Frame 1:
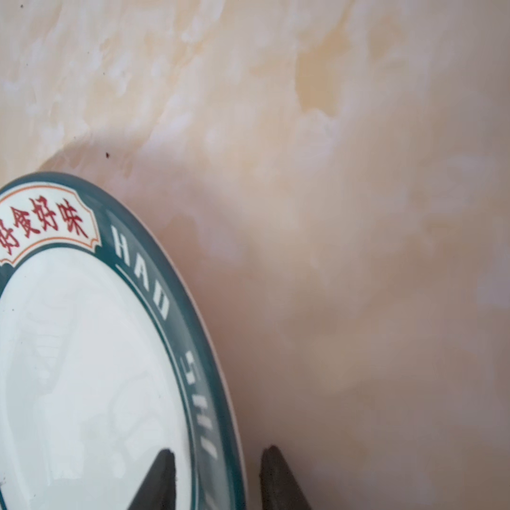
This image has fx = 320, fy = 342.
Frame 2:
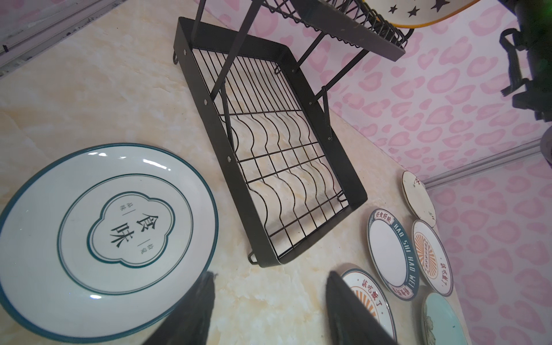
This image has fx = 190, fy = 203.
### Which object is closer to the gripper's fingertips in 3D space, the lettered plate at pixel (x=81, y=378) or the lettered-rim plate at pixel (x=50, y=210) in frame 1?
the lettered plate

